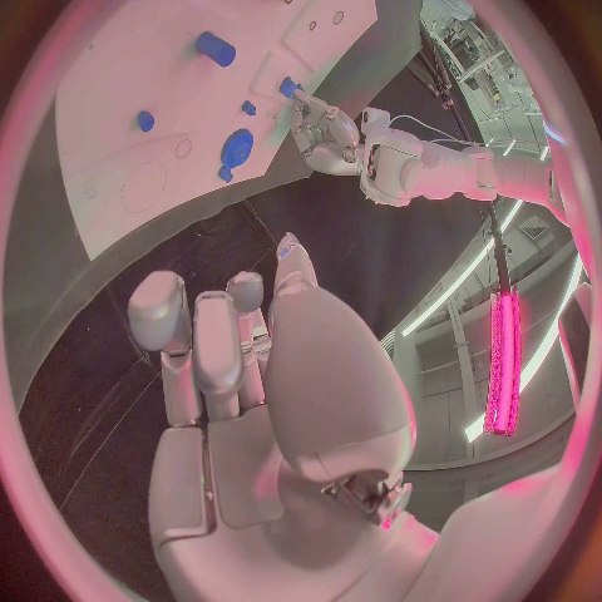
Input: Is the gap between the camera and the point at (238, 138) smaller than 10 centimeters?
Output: no
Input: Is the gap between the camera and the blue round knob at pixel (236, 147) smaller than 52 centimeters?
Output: yes
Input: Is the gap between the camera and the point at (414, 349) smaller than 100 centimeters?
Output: no
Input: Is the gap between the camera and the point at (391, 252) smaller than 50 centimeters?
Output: no
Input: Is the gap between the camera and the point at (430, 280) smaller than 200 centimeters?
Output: yes
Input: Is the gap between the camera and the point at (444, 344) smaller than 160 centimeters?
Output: no
